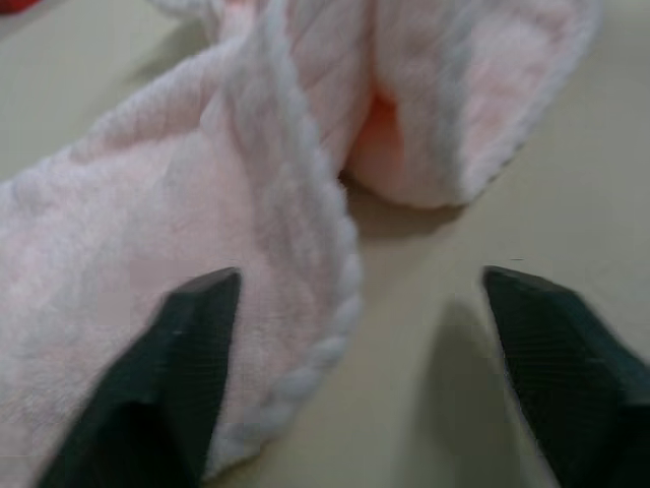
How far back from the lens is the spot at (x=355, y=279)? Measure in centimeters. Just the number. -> 10.2
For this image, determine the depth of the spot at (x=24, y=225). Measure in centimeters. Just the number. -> 15.9
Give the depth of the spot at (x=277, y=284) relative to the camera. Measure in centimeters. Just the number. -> 10.6
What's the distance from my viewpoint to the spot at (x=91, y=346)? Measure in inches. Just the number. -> 3.9
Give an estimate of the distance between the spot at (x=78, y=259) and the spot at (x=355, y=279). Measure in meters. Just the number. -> 0.098
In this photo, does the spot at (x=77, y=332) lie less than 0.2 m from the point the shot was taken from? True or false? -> True.
